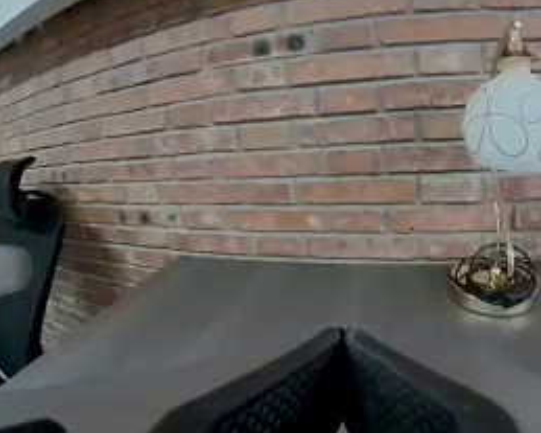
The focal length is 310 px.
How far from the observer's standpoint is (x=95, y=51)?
689 mm

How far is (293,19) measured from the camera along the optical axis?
1.585 feet

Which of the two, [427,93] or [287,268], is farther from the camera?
[287,268]

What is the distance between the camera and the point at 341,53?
0.468 m

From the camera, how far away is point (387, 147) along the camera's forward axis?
0.484 m

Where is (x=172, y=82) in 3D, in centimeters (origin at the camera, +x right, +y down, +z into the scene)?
(-20.8, -26.6, 61.9)

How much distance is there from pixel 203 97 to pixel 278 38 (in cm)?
18.7

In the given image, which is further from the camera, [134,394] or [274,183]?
[274,183]

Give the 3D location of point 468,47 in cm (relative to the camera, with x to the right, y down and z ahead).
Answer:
(29.8, -26.3, 38.1)

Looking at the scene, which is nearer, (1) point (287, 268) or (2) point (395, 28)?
(2) point (395, 28)

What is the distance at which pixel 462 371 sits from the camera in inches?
11.10

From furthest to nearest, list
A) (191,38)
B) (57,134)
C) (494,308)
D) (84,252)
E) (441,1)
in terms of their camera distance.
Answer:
1. (84,252)
2. (57,134)
3. (191,38)
4. (441,1)
5. (494,308)

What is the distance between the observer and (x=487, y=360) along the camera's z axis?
28.1 centimetres

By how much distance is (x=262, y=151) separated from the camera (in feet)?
1.905

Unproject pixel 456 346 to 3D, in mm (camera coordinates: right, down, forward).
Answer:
(209, 158, 316)

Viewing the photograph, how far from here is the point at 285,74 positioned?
1.701ft

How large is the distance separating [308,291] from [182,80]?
467mm

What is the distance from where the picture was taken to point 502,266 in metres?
0.375

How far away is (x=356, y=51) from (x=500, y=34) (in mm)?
237

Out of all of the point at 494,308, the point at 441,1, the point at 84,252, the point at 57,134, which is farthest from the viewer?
the point at 84,252

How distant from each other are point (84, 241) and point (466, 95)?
1010 millimetres

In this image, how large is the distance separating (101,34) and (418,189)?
2.571ft

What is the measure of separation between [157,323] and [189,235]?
26.1cm
